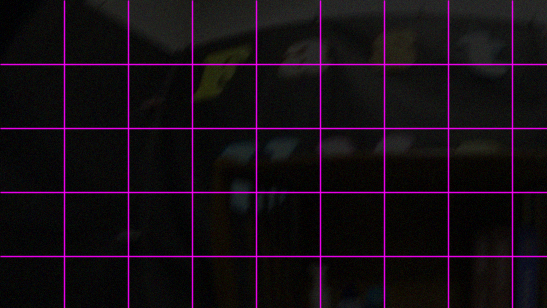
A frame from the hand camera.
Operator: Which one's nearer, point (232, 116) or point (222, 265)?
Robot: point (222, 265)
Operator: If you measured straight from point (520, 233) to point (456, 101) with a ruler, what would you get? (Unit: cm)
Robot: ~100.1 centimetres
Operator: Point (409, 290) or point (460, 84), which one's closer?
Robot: point (409, 290)
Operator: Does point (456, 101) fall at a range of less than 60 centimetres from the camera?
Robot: no
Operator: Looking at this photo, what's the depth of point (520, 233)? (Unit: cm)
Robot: ~39.2 centimetres
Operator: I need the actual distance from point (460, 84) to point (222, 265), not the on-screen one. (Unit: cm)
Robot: ~134.9 centimetres
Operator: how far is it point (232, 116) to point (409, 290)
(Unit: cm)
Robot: ~137.6 centimetres
